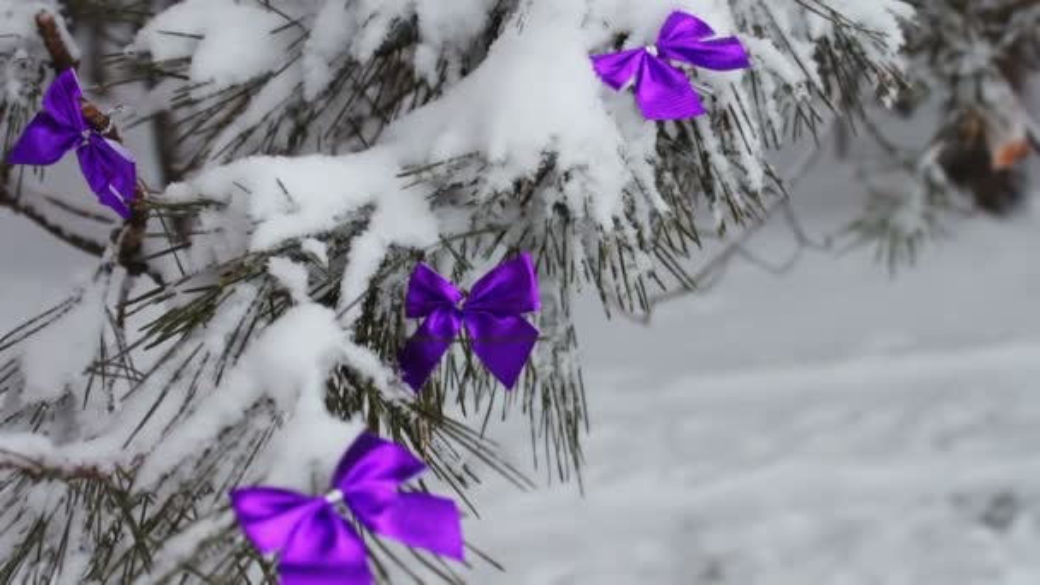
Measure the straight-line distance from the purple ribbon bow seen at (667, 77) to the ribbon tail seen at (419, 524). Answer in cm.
Approximately 20.2 cm
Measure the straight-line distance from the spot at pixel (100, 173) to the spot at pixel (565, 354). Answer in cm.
Approximately 20.3 cm
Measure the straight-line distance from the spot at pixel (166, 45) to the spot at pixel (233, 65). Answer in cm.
Approximately 3.7 cm
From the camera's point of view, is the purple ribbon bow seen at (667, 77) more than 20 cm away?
Yes
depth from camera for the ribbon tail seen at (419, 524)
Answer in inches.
Approximately 19.6 in
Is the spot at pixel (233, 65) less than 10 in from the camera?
No
